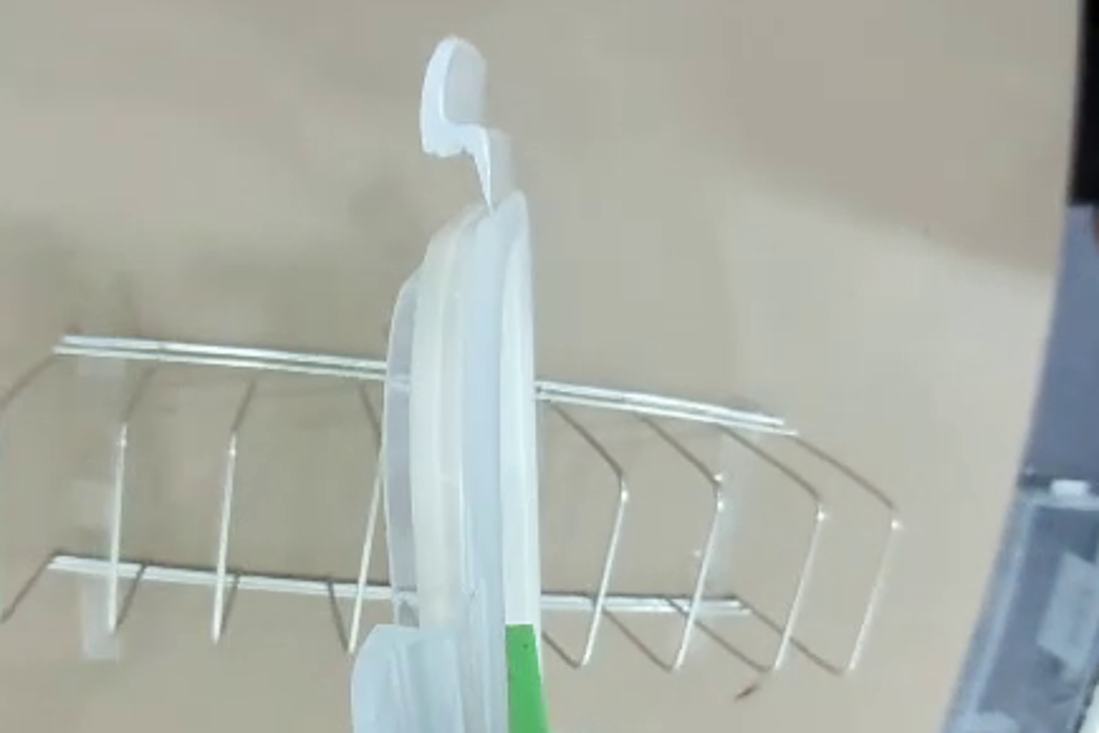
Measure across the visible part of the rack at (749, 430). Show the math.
Real span ≈ 9.6 cm
Edge pixels: (182, 585), (200, 345)
Span in pixels = sqrt((200 - 182)^2 + (585 - 345)^2) = 241 px
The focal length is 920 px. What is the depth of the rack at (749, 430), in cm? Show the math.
Distance from the camera = focal length * real span / span in pixels = 920 * 9.6 / 241 = 36.6 cm
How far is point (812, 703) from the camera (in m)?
0.442
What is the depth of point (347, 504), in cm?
36.3
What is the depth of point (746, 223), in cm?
36.2
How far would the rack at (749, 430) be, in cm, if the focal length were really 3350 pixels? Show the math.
Distance from the camera = focal length * real span / span in pixels = 3350 * 9.6 / 241 = 133.4 cm
